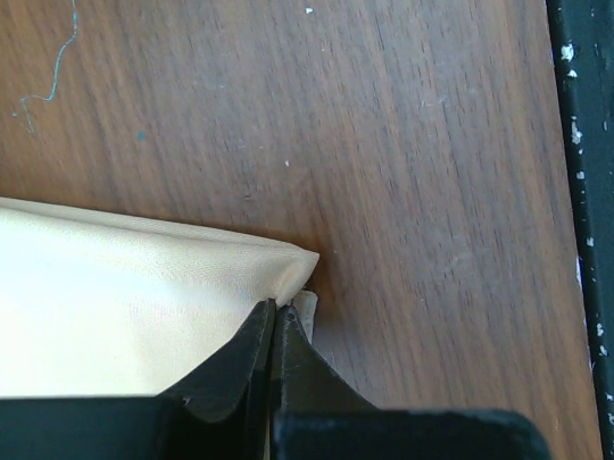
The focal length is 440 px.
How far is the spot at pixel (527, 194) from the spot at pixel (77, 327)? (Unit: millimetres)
About 169 millimetres
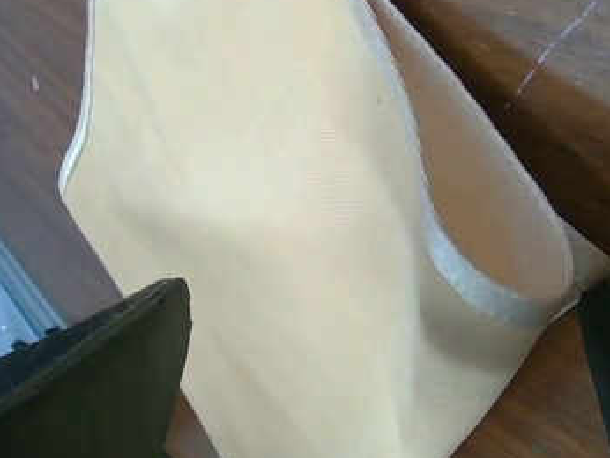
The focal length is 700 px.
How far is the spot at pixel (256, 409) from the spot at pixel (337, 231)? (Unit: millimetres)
About 128 millimetres
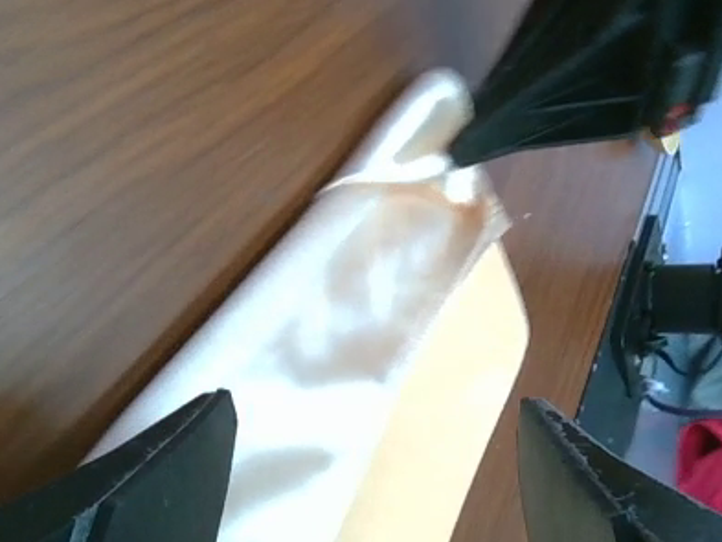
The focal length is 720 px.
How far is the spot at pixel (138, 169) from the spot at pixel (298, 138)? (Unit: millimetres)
About 66 millimetres
